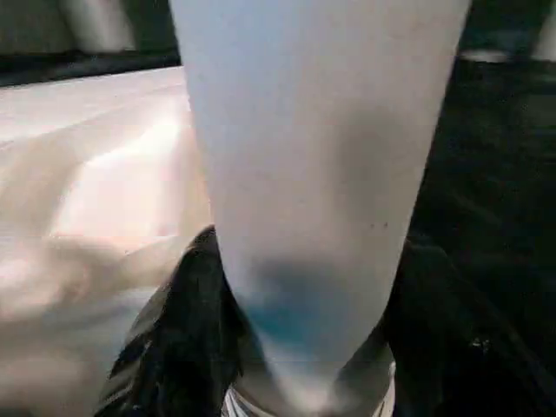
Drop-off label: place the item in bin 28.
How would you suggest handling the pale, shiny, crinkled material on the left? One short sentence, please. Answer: Handle it gently, as it looks thin and could crease or snag.
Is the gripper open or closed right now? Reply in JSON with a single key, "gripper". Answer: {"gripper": "open"}
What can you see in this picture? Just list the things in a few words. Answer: White tapered object, black gripper fingers, shiny pale sheet, dark background
Tell me the distance from the camera to the point at (531, 373). (Unit: millimeters) Roughly is fine. Leave out the unit. Answer: 52
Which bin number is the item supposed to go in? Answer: Bin 28
Estimate depth: the point at (332, 379). (Unit: millimeters) Roughly is fine. Leave out the unit. Answer: 80
What's the depth to the spot near (322, 175) in millimeters? Roughly is fine. Leave out the unit. Answer: 51
What distance separates the spot near (322, 175) from the point at (454, 228) in millimeters? Roughly is fine. Leave out the unit. Answer: 206
